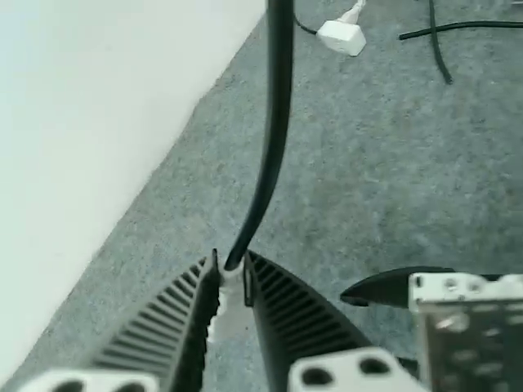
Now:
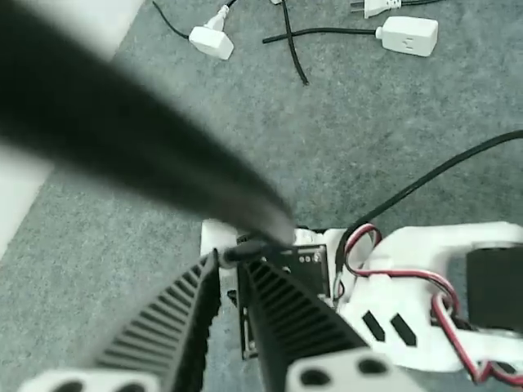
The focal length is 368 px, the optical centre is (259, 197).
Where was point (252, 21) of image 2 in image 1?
[390, 17]
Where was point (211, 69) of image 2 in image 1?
[337, 65]
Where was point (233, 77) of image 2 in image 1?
[361, 73]
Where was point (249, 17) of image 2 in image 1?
[386, 13]
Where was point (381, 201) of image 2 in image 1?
out of view
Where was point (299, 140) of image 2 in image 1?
[436, 143]
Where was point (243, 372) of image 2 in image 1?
out of view
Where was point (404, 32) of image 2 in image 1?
out of view
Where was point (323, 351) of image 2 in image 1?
on the gripper
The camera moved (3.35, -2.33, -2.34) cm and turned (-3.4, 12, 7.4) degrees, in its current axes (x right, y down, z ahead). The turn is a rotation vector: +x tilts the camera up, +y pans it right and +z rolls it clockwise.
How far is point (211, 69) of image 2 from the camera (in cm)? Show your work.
Match in image 1: (337, 65)
Lens distortion: small
With the camera's turn undone = (337, 65) rotated by (3.4, -12, -7.4) degrees = (241, 38)
Parallax in y = 38 - 69 = -31 px
Pixels from centre = 38 - 197 = -159 px
Depth = (focal length * move down - pixels from centre * move ahead) / parallax = (368 * (-2.33) - (-159) * (-2.34)) / (-31) = (-857.44 - 372.06) / (-31) = -1229.5 / (-31) = 39.7 cm
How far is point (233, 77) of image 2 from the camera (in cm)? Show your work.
Match in image 1: (361, 73)
Lens distortion: small
With the camera's turn undone = (361, 73) rotated by (3.4, -12, -7.4) degrees = (265, 45)
Parallax in x = 265 - 233 = 32 px
Pixels from centre = 265 - 259 = 6 px
Depth = (focal length * move right - pixels from centre * move ahead) / parallax = (368 * 3.35 - 6 * (-2.34)) / 32 = (1232.8 - (-14.04)) / 32 = 1246.84 / 32 = 39.0 cm
